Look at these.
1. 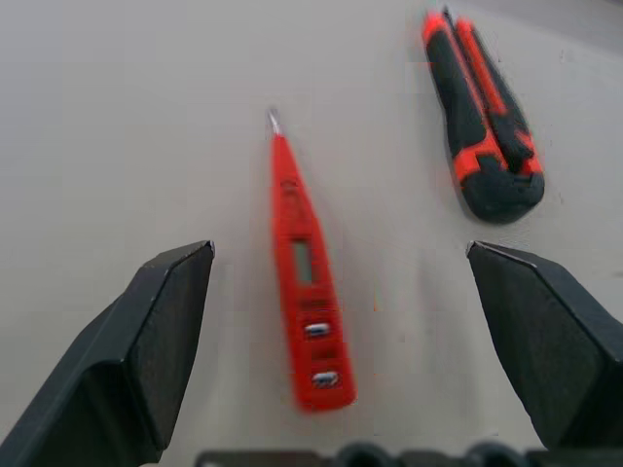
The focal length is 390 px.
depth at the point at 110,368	58 mm
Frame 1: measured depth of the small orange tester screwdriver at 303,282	124 mm
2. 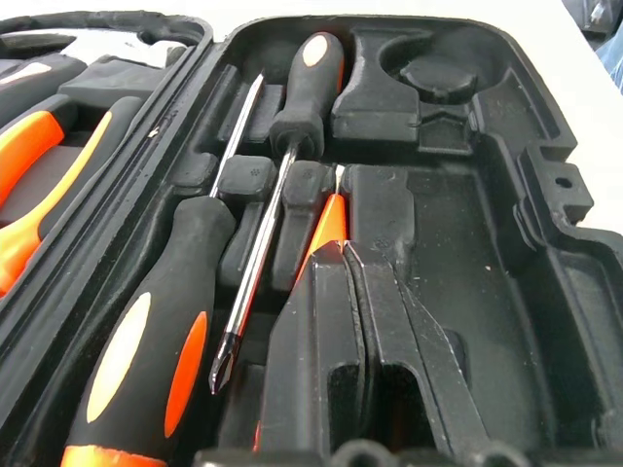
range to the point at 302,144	147 mm
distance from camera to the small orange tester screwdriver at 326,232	114 mm
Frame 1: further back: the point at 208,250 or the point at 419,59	the point at 419,59
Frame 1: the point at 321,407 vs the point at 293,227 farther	the point at 293,227
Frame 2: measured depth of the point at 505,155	130 mm
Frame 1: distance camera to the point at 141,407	62 mm
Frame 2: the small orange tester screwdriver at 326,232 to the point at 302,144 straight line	49 mm
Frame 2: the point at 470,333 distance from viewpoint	108 mm
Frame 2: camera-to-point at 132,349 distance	89 mm
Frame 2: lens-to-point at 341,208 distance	121 mm
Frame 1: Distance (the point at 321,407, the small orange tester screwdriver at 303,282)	37 mm
